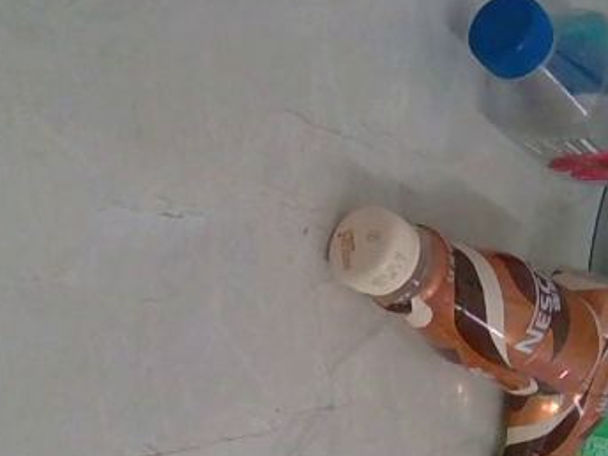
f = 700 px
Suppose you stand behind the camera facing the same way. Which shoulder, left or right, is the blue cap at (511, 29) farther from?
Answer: left
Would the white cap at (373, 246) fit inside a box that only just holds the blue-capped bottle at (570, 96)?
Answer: yes
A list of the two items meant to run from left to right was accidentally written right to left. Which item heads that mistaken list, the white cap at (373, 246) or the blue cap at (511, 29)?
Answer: the blue cap
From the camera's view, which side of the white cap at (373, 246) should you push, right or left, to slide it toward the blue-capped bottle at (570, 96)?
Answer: left
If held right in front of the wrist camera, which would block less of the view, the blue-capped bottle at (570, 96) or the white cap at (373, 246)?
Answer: the white cap
